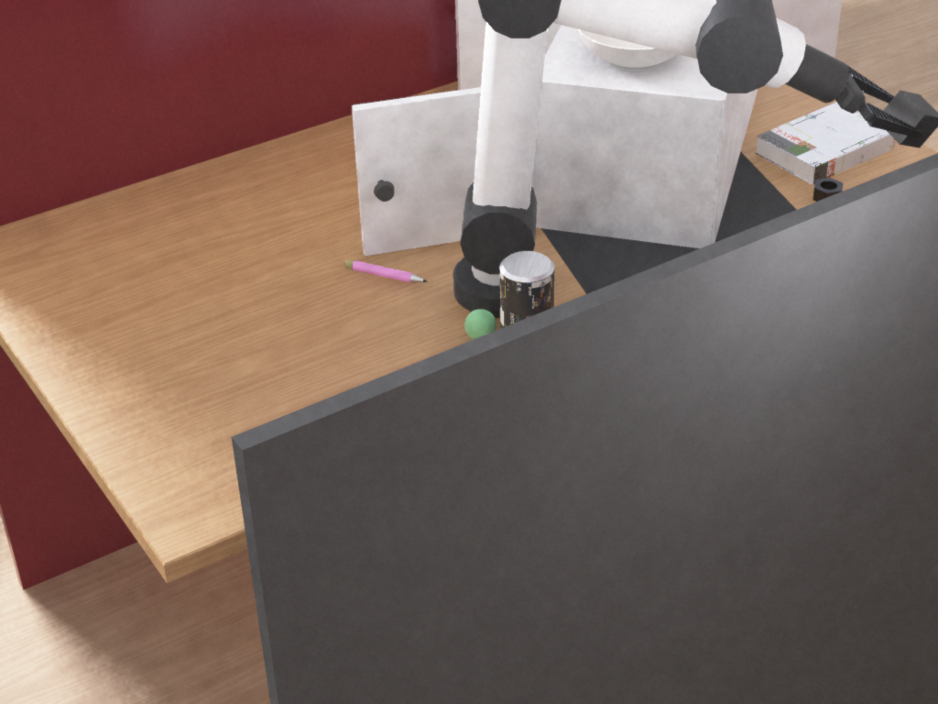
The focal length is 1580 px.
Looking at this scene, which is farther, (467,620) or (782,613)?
(782,613)

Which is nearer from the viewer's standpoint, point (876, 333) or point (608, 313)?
point (608, 313)

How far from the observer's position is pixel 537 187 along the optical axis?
84.94 inches

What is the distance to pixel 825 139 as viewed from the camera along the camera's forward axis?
2.317 m

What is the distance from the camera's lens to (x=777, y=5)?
3.790 metres

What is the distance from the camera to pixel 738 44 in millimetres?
1713

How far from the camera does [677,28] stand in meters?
1.743

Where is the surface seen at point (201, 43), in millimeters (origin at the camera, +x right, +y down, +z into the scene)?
(-383, -442, 2267)

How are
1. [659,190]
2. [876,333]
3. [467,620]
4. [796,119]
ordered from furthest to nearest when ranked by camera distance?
1. [796,119]
2. [659,190]
3. [876,333]
4. [467,620]

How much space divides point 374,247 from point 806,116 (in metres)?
0.710

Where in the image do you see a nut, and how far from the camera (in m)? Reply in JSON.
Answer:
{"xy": [826, 188], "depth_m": 2.248}

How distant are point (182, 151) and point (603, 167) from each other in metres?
0.647

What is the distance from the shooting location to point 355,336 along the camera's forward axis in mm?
2000

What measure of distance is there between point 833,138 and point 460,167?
591mm

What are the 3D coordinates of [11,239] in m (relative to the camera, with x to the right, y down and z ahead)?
(-0.638, -0.157, 2.205)

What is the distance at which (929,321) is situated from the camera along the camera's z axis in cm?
170.5

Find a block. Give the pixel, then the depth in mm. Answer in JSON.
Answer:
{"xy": [913, 116], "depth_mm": 1858}

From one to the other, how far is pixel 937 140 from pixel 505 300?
2.127 meters

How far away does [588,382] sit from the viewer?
1440 mm
